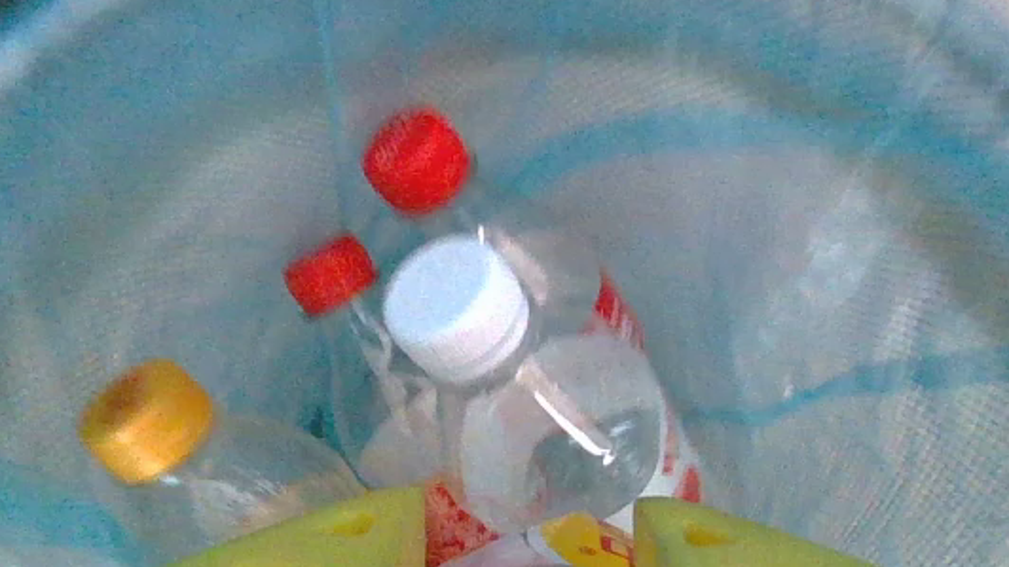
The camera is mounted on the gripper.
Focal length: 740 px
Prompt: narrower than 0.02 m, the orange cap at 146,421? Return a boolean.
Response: False

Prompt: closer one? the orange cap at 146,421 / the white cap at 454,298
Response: white cap

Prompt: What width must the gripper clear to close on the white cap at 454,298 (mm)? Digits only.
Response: 35

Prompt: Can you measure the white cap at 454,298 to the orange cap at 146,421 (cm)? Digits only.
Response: 9.9

